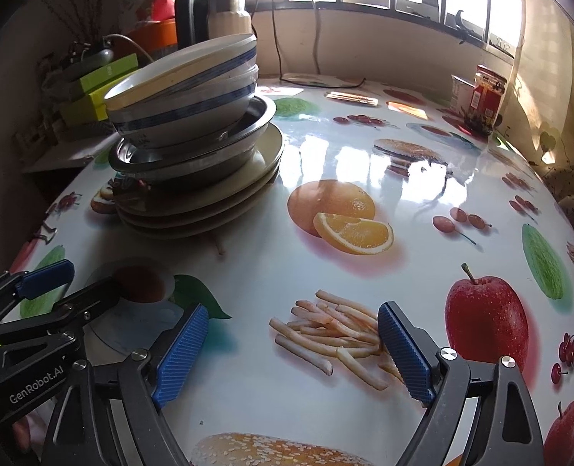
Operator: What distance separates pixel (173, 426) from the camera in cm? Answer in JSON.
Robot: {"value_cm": 7.6}
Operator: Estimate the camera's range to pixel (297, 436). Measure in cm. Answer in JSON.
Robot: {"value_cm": 7.6}
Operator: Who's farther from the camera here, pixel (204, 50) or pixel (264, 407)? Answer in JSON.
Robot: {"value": "pixel (204, 50)"}
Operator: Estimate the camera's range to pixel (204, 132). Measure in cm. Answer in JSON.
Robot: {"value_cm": 12.8}
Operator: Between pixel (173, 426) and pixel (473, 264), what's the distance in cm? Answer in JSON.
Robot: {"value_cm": 21.2}
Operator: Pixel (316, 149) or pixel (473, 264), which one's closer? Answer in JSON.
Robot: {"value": "pixel (473, 264)"}
